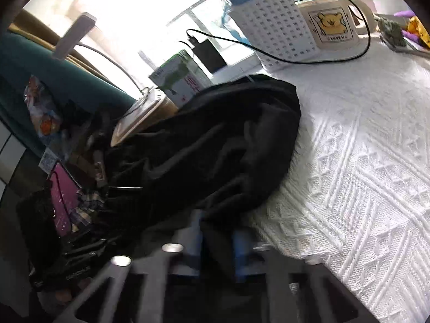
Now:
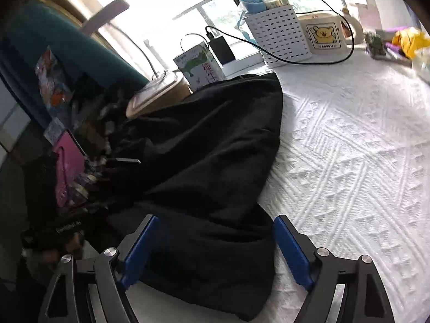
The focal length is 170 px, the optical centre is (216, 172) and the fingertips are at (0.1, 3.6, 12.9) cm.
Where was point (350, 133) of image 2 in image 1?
[390, 181]
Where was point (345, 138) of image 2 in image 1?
[384, 190]
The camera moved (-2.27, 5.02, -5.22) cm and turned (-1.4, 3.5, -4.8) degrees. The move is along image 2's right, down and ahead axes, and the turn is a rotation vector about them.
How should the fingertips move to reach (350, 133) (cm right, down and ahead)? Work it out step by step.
Same point in image 1: (390, 181)
Lens distortion: too large to triangulate
Depth by eye ≈ 12.2 cm
Right of the camera ≈ 12.8 cm
Down from the camera ≈ -3.7 cm
From the fingertips = (right, down, depth) − fingertips = (12.8, -3.7, 12.2) − (0.1, 3.6, 12.9) = (12.7, -7.3, -0.7) cm
Is that point where the fingertips would close? no
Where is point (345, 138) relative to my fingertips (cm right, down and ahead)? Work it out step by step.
Same point in image 1: (384, 190)
Lens distortion: too large to triangulate
Depth by eye ≈ 12.3 cm
Right of the camera ≈ 12.1 cm
Down from the camera ≈ -3.2 cm
From the fingertips = (right, down, depth) − fingertips = (12.1, -3.2, 12.3) − (0.1, 3.6, 12.9) = (12.0, -6.8, -0.6) cm
Is that point where the fingertips would close? no
